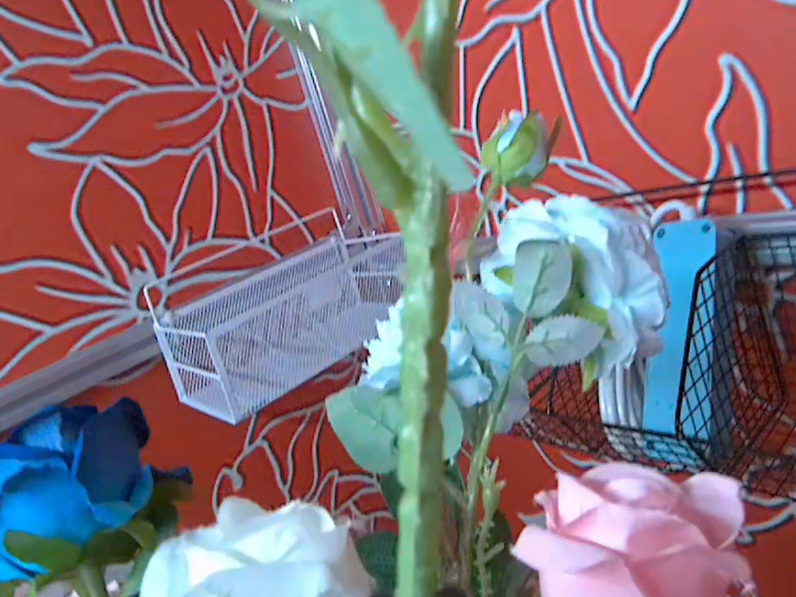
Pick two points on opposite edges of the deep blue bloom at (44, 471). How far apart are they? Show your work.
Real size ≈ 4.2 cm
Edge pixels: (23, 425), (78, 545)
Size in pixels = √((78 - 23)² + (545 - 425)²) = 132 px
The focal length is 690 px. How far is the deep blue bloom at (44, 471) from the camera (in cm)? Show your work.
Distance = focal length · real size / size in pixels = 690 · 4.2 / 132 = 22.0 cm
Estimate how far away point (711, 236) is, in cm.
49.0
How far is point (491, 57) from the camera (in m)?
0.674
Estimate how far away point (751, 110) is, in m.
0.508
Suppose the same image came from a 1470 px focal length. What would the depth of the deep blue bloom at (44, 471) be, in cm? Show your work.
Distance = focal length · real size / size in pixels = 1470 · 4.2 / 132 = 46.8 cm
